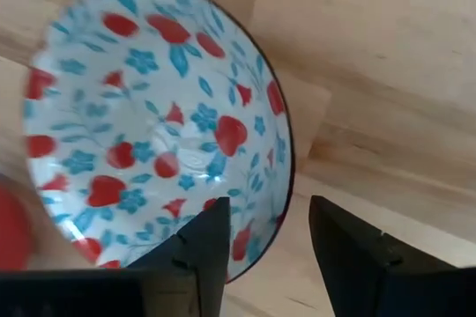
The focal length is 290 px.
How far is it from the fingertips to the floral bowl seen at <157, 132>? 0.081 m
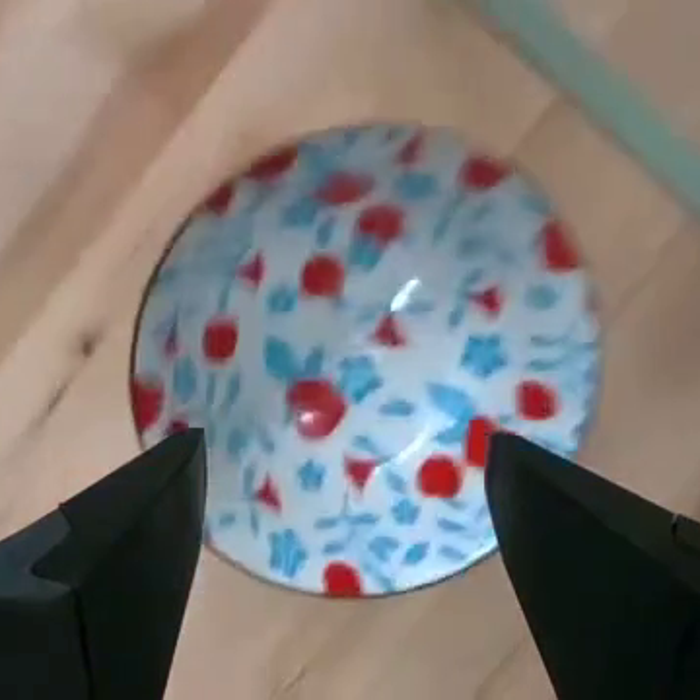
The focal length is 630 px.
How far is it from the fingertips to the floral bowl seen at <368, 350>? 0.092 m
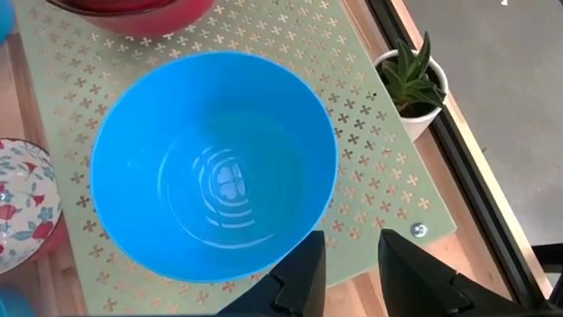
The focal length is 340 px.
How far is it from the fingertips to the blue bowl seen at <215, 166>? 0.129 m
